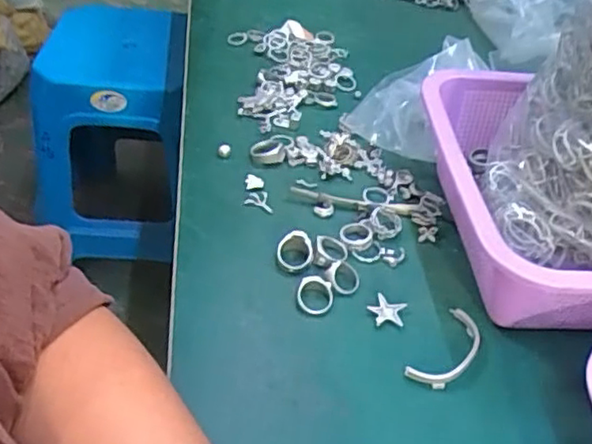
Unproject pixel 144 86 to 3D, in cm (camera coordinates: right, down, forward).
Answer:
(-25.0, -22.3, 102.8)

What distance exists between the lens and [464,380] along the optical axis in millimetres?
367

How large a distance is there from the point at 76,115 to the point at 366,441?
859 mm

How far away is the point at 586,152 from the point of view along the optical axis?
1.097 ft

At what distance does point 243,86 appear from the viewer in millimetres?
568

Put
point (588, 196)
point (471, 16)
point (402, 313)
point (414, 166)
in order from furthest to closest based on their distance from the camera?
point (471, 16)
point (414, 166)
point (402, 313)
point (588, 196)

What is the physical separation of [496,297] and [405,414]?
3.40 inches

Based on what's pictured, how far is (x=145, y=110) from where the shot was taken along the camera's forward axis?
1036 millimetres

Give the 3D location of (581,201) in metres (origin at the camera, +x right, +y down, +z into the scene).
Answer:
(0.164, -0.012, 0.359)

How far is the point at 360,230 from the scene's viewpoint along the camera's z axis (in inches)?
17.48

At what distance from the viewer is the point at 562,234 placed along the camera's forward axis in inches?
14.62

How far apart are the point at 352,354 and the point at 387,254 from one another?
9.1 cm

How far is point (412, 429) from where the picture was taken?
33.8cm

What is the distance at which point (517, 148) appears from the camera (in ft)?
1.365

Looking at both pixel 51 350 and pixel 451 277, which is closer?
pixel 51 350

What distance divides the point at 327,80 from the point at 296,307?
10.82 inches

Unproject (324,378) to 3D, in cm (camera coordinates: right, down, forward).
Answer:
(1.6, 9.0, 35.8)

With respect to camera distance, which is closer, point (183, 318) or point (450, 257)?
point (183, 318)

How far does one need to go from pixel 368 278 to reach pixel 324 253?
1.33 inches

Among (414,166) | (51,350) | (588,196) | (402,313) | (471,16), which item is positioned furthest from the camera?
(471,16)

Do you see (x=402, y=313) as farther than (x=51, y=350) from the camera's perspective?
Yes

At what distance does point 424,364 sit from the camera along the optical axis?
1.211 ft

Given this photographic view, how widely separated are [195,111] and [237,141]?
54mm
